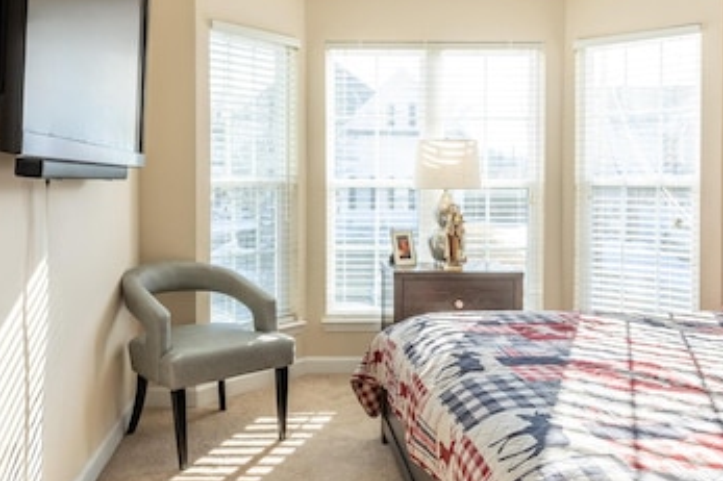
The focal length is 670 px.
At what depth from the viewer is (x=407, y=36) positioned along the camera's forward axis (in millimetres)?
4165

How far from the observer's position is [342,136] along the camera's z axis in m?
4.26

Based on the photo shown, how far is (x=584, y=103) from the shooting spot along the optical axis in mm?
4089

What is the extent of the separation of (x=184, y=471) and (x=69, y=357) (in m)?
0.73

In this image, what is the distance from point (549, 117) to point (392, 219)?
119cm

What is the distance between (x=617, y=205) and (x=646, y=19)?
3.65ft

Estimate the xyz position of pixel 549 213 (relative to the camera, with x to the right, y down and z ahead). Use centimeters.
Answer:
(120, -18, 425)

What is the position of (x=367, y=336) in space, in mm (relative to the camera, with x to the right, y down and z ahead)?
(49, 598, 4351)

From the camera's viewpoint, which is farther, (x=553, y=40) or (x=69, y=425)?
(x=553, y=40)

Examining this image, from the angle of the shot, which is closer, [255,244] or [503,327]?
[503,327]

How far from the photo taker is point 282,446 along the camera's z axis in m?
3.22

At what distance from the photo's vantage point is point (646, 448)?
1460 millimetres

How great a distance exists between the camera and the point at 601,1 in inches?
156

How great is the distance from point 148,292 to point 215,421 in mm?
741

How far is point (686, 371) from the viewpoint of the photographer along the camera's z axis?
201 cm

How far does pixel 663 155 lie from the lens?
386cm

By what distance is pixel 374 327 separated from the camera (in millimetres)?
4333

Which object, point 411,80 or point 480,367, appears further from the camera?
point 411,80

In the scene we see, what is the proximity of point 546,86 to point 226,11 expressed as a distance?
2.02 m

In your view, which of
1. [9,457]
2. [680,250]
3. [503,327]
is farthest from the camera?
[680,250]

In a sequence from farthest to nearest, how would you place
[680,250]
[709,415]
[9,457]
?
[680,250] → [9,457] → [709,415]

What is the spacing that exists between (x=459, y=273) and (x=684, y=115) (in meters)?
1.61

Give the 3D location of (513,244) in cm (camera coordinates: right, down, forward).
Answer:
(98, 2, 429)
